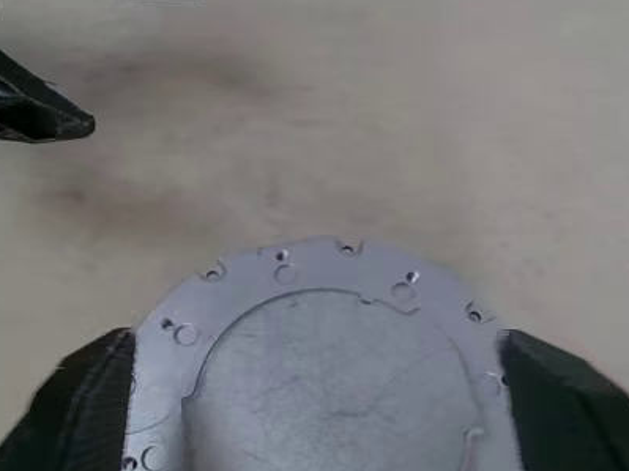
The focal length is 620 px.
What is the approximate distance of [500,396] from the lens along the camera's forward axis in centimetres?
11.5

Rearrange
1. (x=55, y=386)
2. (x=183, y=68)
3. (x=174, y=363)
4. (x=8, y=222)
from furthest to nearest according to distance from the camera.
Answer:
(x=183, y=68) → (x=8, y=222) → (x=174, y=363) → (x=55, y=386)

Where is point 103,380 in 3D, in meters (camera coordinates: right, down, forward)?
(-0.029, 0.020, 0.082)

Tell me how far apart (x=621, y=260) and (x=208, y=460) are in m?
0.146

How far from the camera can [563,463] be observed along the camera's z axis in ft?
0.274

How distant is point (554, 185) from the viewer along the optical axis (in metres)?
0.215

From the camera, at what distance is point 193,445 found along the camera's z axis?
0.105 metres

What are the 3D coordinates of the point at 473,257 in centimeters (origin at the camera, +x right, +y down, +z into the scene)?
(4.8, 0.7, 19.6)

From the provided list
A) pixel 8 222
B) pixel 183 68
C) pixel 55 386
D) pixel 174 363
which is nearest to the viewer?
pixel 55 386

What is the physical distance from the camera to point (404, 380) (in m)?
0.116

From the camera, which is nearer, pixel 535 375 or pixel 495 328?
pixel 535 375

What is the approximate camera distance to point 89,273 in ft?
0.621

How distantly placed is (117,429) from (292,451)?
0.033 metres

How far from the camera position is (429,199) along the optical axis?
0.211 m

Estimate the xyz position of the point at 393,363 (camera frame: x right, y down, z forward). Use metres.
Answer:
(0.015, 0.024, 0.118)

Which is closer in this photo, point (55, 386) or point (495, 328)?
point (55, 386)

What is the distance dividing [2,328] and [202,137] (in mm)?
98

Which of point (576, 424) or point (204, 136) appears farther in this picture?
point (204, 136)

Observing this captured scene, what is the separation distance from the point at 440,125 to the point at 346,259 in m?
0.118

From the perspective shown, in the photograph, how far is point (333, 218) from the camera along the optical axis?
206 mm

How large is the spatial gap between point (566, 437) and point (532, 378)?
0.036 ft

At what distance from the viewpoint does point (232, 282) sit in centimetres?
12.3

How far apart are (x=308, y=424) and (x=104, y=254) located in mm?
112
